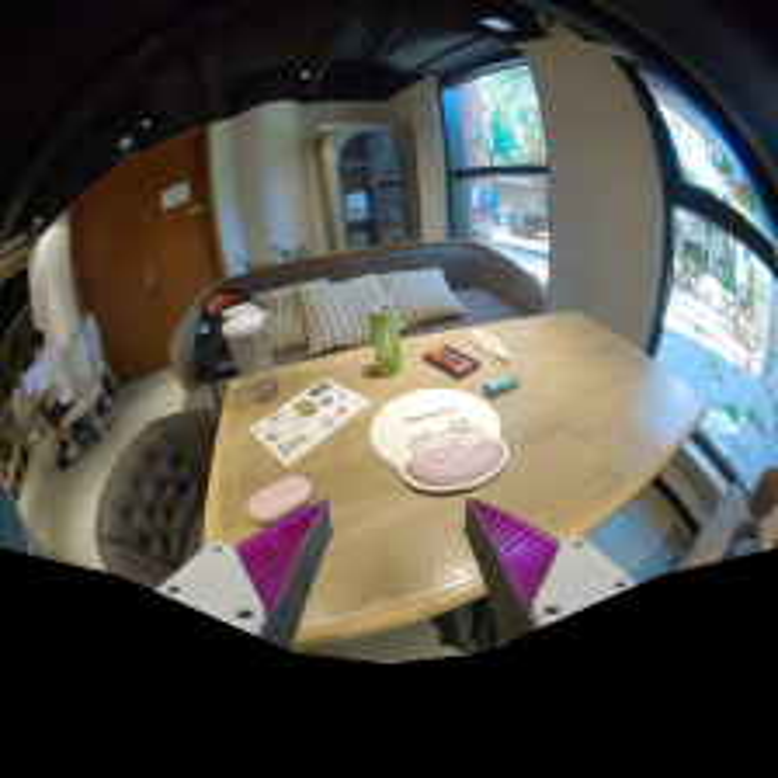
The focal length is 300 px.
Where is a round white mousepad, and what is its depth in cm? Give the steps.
Position in the image: (435, 439)
Opposite edges: (373, 441), (498, 441)
Span in pixels = 498 - 373 = 125 px
True span ≈ 21.1 cm
Depth = focal length * true span / span in pixels = 300 * 21.1 / 125 = 50.6 cm
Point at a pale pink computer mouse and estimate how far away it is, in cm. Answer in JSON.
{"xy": [272, 505], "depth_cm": 39.4}
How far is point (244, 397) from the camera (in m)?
0.667
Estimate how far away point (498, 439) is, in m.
0.483
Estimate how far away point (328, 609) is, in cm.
28.3
